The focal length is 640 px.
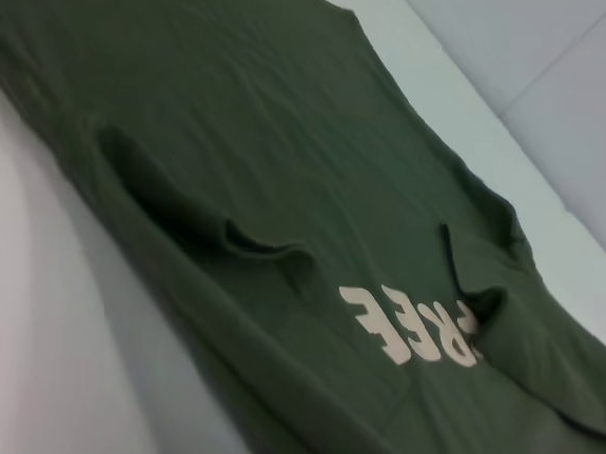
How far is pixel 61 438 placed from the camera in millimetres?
210

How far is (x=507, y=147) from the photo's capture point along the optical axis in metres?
0.947

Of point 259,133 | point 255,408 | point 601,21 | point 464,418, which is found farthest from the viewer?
point 601,21

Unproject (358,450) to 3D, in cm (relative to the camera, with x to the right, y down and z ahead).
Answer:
(2.4, 9.7, 27.9)

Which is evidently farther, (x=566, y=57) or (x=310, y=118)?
(x=566, y=57)

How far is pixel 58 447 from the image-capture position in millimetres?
207

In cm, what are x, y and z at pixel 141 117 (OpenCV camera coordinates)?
(-9.2, -6.2, 36.7)

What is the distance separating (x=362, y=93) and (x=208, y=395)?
46.5 centimetres

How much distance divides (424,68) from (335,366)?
2.298 feet

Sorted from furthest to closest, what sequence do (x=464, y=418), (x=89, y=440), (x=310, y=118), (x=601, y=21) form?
(x=601, y=21), (x=310, y=118), (x=464, y=418), (x=89, y=440)

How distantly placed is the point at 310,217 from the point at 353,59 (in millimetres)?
366

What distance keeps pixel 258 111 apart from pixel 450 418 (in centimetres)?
25.2

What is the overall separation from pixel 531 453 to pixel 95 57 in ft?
1.159

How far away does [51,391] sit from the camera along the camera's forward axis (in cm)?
21.8

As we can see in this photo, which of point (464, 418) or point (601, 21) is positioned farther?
point (601, 21)

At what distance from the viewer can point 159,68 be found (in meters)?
0.422

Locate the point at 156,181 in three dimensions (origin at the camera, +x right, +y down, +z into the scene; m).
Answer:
(-0.072, -0.022, 0.316)

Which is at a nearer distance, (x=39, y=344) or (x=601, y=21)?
(x=39, y=344)

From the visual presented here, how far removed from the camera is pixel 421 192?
0.579m

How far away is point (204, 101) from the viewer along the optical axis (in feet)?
1.407

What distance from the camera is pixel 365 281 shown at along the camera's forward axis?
0.405 meters

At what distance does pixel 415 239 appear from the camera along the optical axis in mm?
501

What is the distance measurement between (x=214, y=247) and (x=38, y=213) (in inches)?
3.39
